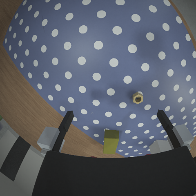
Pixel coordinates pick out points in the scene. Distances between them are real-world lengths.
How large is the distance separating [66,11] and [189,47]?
8.01 inches

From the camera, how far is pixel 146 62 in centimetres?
11.5

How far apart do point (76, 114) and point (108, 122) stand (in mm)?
67

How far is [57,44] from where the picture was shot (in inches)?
4.70

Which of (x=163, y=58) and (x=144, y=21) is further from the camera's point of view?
(x=163, y=58)

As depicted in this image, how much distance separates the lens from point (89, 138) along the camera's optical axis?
0.227 meters

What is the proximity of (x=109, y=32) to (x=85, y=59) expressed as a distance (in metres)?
0.051

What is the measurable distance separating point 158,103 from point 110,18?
160 mm

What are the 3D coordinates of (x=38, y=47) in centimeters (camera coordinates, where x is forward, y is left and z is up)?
(12.5, 10.8, 8.6)

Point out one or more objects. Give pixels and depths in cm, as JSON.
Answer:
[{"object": "nut", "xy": [138, 100], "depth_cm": 14.4}, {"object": "block", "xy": [110, 141], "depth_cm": 17.8}]

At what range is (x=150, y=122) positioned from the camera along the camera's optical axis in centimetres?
17.0

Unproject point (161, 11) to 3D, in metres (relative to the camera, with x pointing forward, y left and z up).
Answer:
(0.069, -0.084, 0.126)

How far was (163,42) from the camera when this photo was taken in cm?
9.4

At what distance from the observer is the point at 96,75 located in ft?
0.452

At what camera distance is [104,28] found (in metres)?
0.101

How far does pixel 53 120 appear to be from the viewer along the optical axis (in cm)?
21.3

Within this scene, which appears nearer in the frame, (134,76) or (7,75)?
(134,76)
